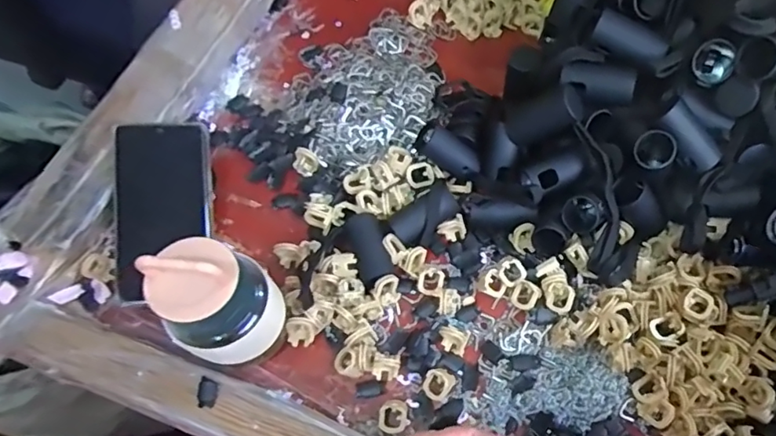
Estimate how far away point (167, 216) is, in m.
0.471
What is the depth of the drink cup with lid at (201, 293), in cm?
38.8
